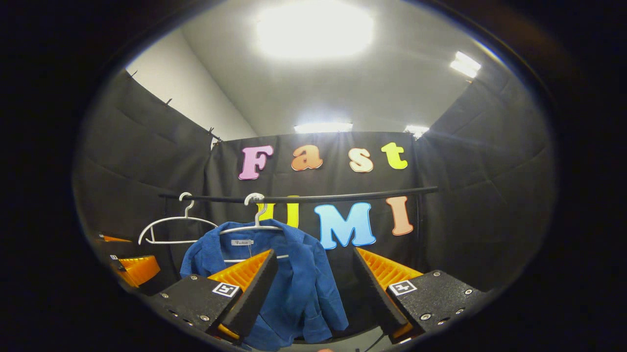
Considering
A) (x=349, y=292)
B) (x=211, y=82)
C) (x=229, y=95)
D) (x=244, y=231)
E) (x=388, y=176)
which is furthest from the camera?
(x=229, y=95)

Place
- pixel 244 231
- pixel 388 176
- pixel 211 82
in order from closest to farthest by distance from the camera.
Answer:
pixel 244 231 < pixel 388 176 < pixel 211 82

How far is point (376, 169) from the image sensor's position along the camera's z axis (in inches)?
41.23

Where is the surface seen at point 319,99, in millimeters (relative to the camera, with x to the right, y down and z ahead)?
(66, -1441, 2165)

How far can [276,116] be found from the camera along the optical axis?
2.53m

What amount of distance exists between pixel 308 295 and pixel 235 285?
0.36 m

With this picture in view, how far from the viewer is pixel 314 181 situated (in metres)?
1.03

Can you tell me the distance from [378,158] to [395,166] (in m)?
0.15

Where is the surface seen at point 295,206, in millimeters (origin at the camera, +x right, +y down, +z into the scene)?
(-122, 191, 969)

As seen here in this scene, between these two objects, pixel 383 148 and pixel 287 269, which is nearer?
pixel 287 269

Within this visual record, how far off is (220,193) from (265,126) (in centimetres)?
223.1

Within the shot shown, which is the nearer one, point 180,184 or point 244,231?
point 244,231

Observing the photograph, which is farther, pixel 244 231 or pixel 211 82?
pixel 211 82

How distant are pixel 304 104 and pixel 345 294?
2724mm

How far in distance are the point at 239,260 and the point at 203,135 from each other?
4.440ft

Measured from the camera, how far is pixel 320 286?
0.36m

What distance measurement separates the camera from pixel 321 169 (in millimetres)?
1077

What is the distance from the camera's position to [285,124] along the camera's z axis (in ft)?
9.14

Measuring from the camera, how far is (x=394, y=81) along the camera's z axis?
1.66 metres

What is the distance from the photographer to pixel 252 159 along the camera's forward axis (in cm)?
113.3

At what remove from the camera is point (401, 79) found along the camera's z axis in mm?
1596

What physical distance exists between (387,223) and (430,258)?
0.42m

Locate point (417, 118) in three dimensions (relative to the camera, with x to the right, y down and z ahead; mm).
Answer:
(2047, -1381, 2402)
